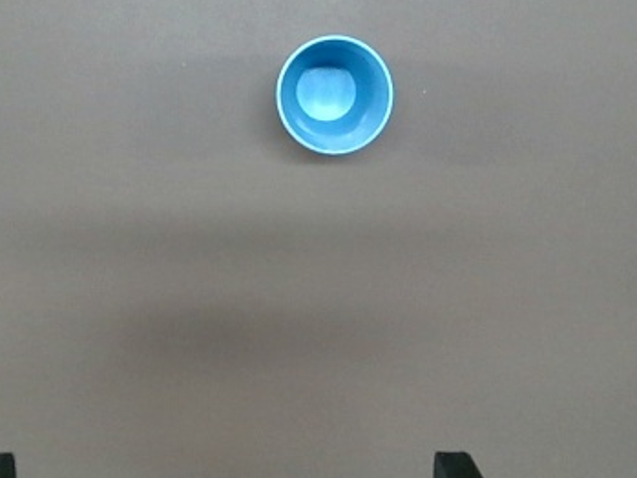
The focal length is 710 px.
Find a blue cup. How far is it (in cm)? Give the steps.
Pixel: (333, 93)
Opposite edges: (293, 136), (377, 52)
Size in the image = √((377 − 293)² + (136 − 52)²) = 119 px
Real size ≈ 9.2 cm
Distance = focal length × real size ÷ size in the image = 710 × 9.2 ÷ 119 = 54.9 cm
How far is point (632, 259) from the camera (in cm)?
61.4
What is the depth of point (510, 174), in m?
0.598
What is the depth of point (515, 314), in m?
0.623
